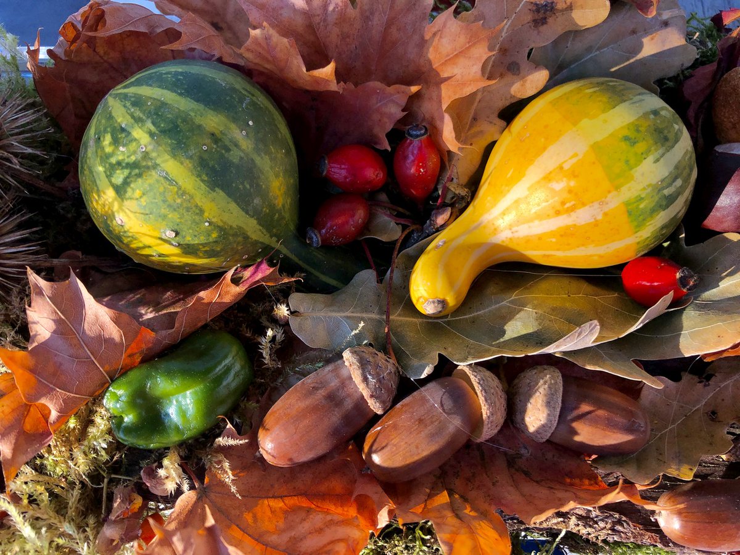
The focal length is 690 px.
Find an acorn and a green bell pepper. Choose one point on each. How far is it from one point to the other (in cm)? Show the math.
Acorn: pixel (435, 424), depth ≈ 18.4 cm
Green bell pepper: pixel (180, 391), depth ≈ 18.0 cm
Offset across the image ≈ 6.8 cm
Depth offset = 18.4 - 18.0 = 0.4 cm
Straight-line distance = √(offset across the image² + depth offset²) = √(6.8² + 0.4²) = 6.8 cm
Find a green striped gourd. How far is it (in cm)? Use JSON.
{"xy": [197, 173], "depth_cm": 16.8}
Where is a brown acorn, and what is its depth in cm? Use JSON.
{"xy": [577, 413], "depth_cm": 19.2}
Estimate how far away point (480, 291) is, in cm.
19.8
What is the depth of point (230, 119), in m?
0.17
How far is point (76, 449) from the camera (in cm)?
18.1
